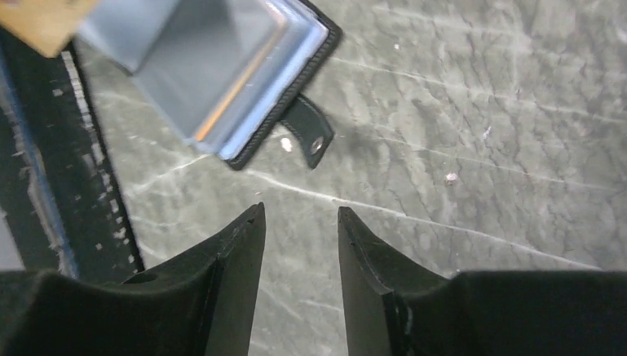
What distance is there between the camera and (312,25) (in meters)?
0.181

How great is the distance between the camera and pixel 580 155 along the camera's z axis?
17.3 centimetres

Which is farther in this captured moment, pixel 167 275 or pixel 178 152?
pixel 178 152

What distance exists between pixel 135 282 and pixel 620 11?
0.696 ft

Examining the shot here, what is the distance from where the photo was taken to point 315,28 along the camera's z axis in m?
0.182

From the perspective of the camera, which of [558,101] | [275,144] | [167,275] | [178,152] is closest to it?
[167,275]

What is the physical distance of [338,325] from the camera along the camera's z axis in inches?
9.34

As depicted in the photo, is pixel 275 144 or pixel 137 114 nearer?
pixel 275 144

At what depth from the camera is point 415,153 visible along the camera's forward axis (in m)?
0.193

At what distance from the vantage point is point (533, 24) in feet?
0.534

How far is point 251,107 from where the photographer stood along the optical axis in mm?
198

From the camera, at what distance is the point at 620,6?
6.02 inches

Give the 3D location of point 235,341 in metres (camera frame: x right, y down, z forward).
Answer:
(-0.021, 0.043, 0.094)

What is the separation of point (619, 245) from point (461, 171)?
0.086 m

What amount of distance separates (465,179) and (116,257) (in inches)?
10.12

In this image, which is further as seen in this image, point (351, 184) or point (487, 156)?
point (351, 184)

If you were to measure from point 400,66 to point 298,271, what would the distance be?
0.141 metres

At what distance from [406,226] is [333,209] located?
44mm

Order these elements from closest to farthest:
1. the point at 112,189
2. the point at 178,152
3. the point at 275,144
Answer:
the point at 275,144, the point at 178,152, the point at 112,189

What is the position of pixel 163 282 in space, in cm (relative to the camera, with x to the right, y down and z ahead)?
(-2.9, 2.0, 6.9)

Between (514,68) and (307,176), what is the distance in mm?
122

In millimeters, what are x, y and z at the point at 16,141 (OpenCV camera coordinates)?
(-224, -27, 263)

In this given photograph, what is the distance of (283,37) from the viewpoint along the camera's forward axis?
7.08 inches
